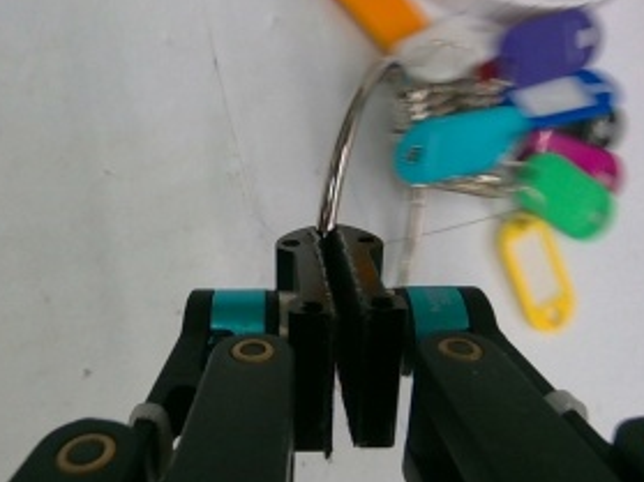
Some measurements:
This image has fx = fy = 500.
more distant: the white desk cover @ (12, 148) or the surface at (446, 38):
surface at (446, 38)
depth to the surface at (42, 473) (meters):
0.05
further back: the surface at (245, 300) or the surface at (626, 393):
surface at (626, 393)
which farther the surface at (538, 81) vs the surface at (319, 314):
surface at (538, 81)
the surface at (455, 171) distance from viewpoint (meters):
0.17
